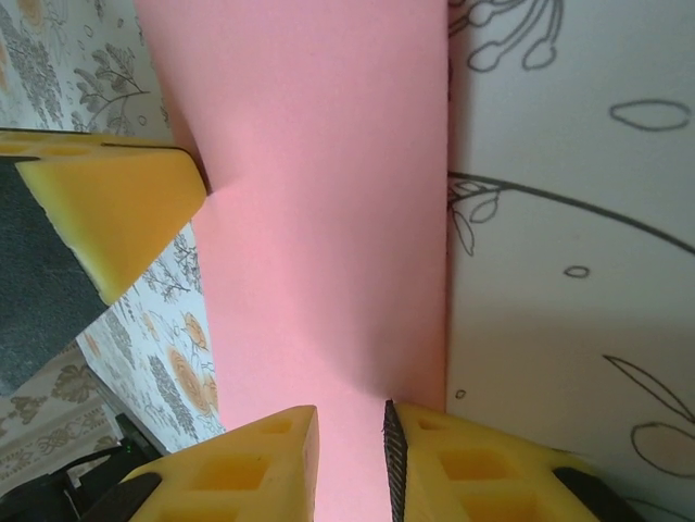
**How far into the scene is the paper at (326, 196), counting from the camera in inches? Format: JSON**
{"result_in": 3.2}

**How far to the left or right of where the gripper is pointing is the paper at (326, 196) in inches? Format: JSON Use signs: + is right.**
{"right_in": -0.2}

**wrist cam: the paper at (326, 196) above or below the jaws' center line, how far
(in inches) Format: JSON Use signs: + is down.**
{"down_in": -1.9}

